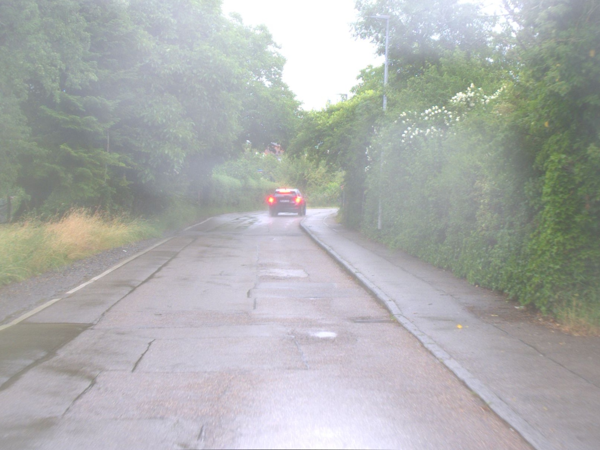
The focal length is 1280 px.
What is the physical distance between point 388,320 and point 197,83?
2680 centimetres

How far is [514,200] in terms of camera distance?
17916mm

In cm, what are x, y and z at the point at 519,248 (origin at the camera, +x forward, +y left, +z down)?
(1754, -300, 32)

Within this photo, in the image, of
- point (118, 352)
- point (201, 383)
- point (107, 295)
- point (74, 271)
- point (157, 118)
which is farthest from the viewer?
point (157, 118)

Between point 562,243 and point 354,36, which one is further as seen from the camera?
point 354,36

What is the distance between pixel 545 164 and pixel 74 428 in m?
9.33

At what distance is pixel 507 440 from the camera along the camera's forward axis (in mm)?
8052

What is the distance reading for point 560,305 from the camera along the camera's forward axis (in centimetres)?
1526

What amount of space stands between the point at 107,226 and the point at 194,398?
23.5m

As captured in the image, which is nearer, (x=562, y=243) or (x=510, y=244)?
(x=562, y=243)

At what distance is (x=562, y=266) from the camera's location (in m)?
15.1

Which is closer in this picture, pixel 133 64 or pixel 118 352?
pixel 118 352

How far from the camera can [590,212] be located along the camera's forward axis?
48.8 ft

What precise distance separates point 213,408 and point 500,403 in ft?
6.82

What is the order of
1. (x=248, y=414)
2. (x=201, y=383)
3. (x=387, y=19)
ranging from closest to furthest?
(x=248, y=414) < (x=201, y=383) < (x=387, y=19)

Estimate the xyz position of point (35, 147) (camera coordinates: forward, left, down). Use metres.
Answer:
(32.78, 6.78, -1.97)

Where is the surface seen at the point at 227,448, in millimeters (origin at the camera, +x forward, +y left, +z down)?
(7839, 444, 1355)

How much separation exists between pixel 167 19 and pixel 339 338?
2894cm

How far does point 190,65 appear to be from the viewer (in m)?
40.8

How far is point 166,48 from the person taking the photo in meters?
40.7

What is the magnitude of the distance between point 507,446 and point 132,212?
32935 mm

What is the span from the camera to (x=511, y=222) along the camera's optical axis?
61.3 ft

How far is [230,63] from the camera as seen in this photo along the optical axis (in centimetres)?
4073
